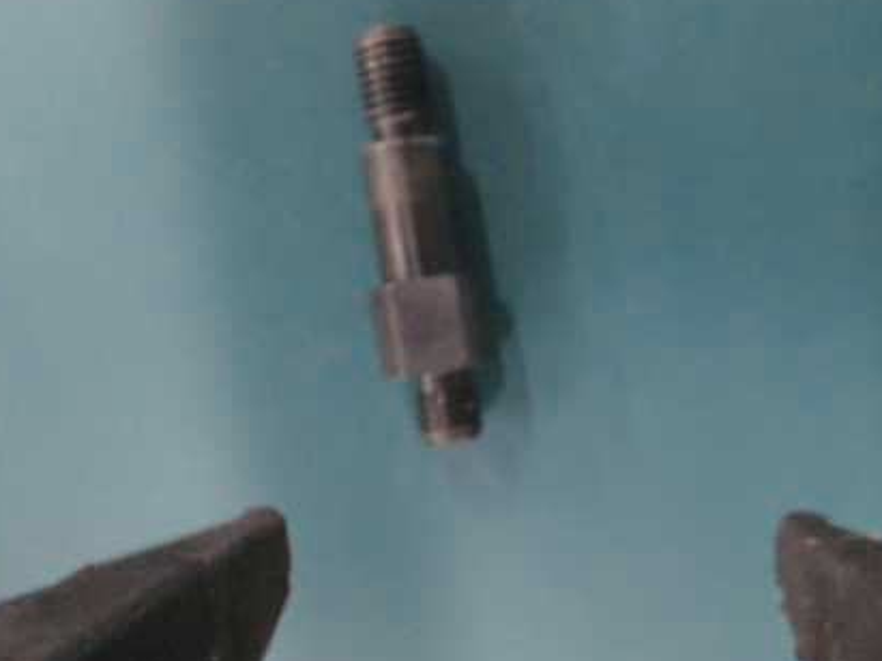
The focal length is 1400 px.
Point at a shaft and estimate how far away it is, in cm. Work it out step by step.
Pixel: (421, 237)
Edges: (398, 26), (438, 445)
Apparent span = √((438 − 398)² + (445 − 26)²) = 421 px
Real span ≈ 6.6 cm
Distance from the camera = focal length × real span ÷ apparent span = 1400 × 6.6 ÷ 421 = 21.9 cm
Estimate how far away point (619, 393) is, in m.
0.238
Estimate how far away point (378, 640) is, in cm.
24.6
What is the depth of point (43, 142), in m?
0.230
